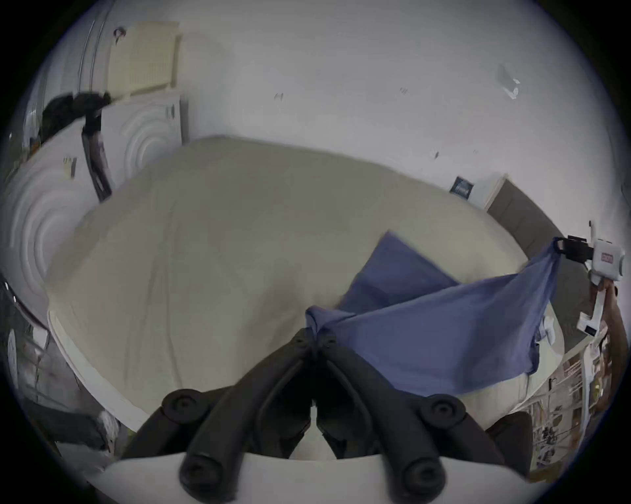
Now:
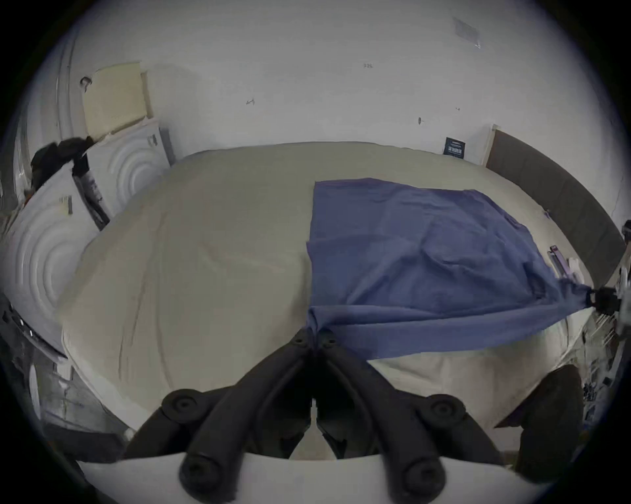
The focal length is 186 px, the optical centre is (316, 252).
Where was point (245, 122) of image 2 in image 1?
[267, 117]
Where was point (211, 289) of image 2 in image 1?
[224, 304]
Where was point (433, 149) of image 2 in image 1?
[442, 184]
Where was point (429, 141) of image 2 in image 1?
[440, 176]
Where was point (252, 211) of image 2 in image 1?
[267, 227]
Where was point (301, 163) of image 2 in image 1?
[317, 178]
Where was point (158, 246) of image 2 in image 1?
[166, 241]
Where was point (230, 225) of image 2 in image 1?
[244, 237]
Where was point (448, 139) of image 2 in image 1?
[458, 178]
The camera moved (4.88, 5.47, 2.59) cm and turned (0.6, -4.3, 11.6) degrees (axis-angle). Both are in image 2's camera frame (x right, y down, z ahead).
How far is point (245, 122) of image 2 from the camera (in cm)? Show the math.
Match in image 1: (267, 117)
Lens distortion: too large to triangulate
Depth ≈ 85.3 cm
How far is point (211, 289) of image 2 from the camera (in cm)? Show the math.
Match in image 1: (224, 304)
Lens distortion: too large to triangulate
Depth ≈ 24.3 cm
